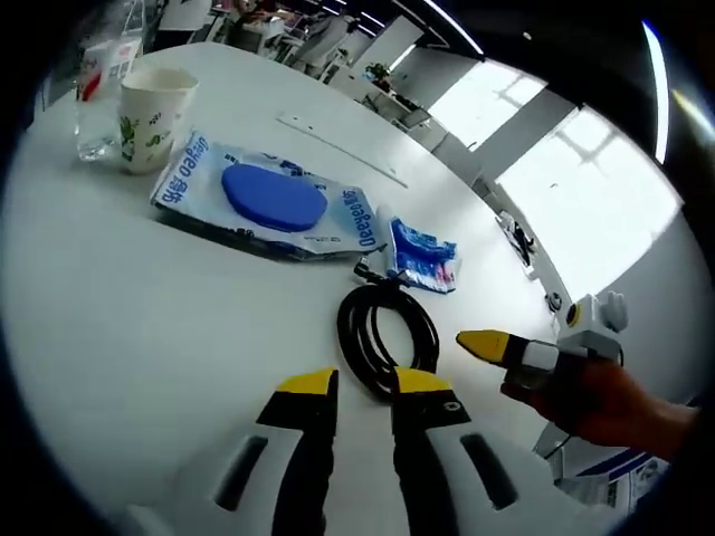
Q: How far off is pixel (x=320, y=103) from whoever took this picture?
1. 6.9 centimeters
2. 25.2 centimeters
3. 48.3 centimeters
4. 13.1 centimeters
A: 3
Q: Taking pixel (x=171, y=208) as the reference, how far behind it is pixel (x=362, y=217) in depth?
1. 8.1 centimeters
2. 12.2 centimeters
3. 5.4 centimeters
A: 2
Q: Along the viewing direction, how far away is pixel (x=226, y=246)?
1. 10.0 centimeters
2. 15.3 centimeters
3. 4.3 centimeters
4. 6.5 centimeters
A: 2
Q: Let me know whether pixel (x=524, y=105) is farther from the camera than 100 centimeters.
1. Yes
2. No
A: 1
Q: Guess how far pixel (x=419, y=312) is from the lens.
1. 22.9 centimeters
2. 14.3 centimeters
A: 1
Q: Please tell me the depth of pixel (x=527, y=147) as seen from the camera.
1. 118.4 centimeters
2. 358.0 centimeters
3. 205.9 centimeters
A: 3
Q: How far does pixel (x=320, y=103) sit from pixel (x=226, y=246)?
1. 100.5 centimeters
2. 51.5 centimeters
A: 2
